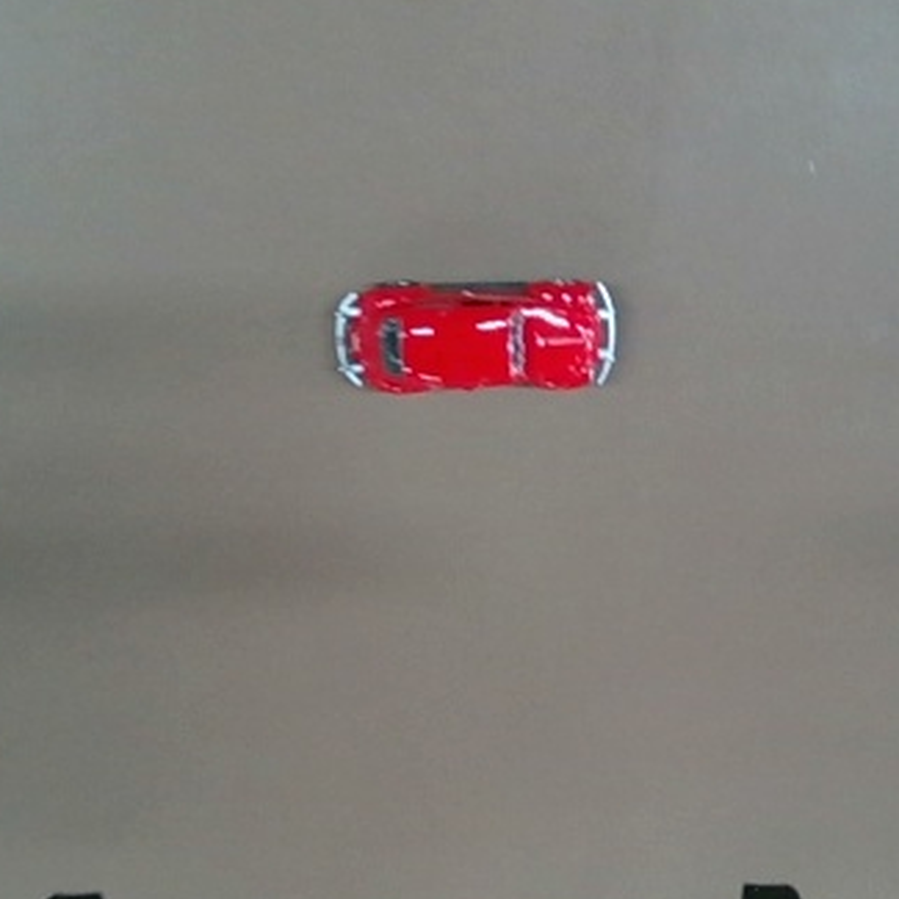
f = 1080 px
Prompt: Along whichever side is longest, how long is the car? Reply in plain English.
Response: The longest visible dimension of the car is 0.119 m.

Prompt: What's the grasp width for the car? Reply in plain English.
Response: To grasp the car, the gripper must open about 0.044 m.

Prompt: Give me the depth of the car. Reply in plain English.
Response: Looking through the camera, the car is about 0.440 m away.

